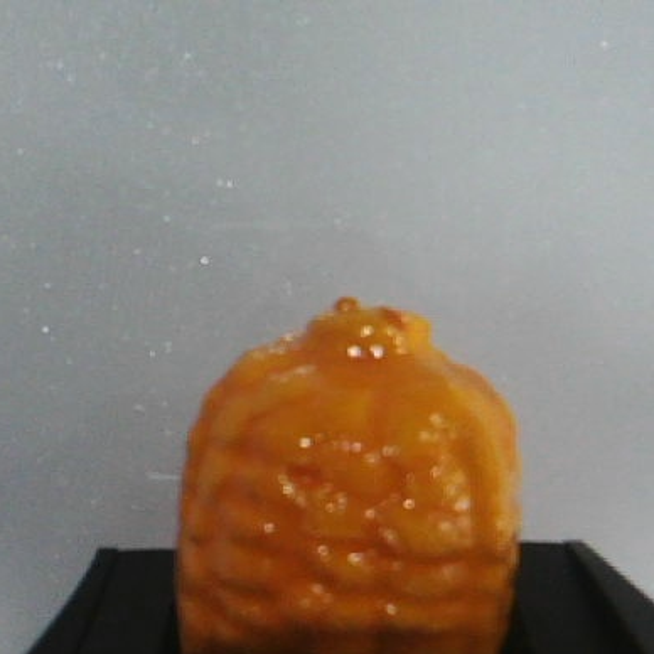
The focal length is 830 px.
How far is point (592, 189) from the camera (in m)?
0.13
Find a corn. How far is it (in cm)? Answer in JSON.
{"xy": [351, 514], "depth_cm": 8.6}
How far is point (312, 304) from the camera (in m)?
0.13
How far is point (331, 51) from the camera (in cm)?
12.4
